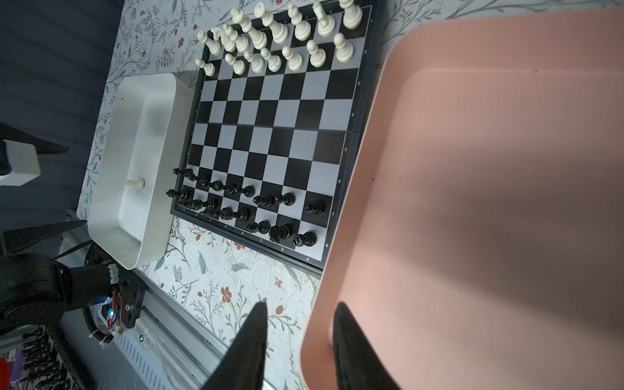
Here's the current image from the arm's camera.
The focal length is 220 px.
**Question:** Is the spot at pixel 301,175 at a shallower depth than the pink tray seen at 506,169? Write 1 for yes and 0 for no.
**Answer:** 0

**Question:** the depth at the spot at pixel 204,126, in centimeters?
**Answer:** 29.3 centimeters

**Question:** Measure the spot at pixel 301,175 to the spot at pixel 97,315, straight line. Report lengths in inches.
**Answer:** 19.7 inches

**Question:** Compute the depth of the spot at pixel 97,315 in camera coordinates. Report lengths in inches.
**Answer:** 16.4 inches

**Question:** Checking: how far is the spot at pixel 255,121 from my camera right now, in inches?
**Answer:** 9.8 inches

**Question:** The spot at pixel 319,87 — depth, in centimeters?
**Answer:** 21.4 centimeters

